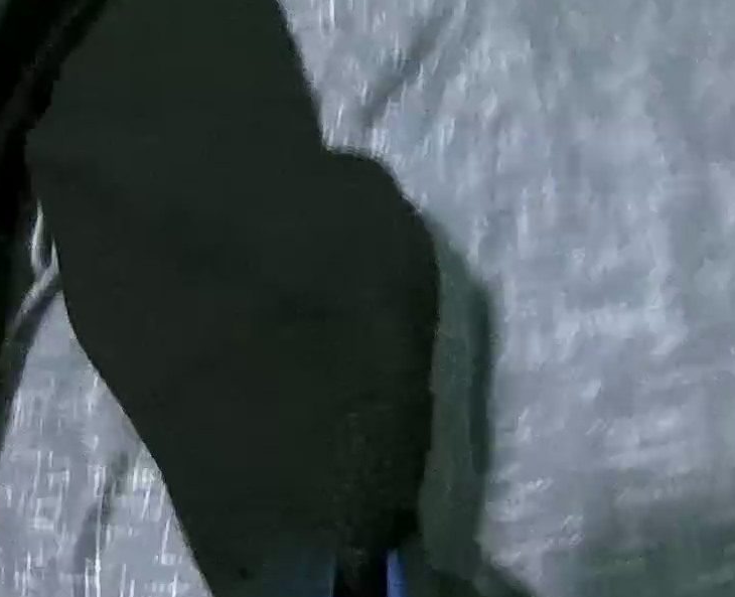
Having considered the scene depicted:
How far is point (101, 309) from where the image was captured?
7.54 inches

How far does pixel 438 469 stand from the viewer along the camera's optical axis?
0.150 metres

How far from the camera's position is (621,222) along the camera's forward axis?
172 millimetres

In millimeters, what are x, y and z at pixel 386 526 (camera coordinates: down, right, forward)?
(44, 4, 114)

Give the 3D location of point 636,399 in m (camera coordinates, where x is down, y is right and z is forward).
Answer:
(0.024, 0.068, 0.144)

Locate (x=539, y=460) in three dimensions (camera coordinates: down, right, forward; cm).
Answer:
(3.9, 4.3, 14.5)

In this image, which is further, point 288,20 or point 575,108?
point 288,20

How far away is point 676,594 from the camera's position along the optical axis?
11.8 centimetres

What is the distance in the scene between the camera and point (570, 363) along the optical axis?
0.510 ft

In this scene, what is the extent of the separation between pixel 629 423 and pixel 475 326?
51mm

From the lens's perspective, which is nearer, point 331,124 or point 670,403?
point 670,403

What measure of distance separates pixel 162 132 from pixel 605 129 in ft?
0.522

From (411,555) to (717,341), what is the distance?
0.101 meters

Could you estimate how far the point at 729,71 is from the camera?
185 mm

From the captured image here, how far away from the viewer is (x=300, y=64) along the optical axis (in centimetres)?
23.0

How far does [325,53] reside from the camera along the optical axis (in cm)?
24.5

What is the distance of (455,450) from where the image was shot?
0.498 ft

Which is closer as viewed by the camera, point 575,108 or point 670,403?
point 670,403

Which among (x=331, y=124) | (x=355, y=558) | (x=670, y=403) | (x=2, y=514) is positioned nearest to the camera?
(x=355, y=558)

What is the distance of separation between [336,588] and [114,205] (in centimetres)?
16.4

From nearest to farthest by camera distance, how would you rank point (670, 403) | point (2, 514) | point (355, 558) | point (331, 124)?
point (355, 558) → point (670, 403) → point (2, 514) → point (331, 124)

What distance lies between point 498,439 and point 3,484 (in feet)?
0.531

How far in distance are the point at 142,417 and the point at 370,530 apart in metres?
0.087
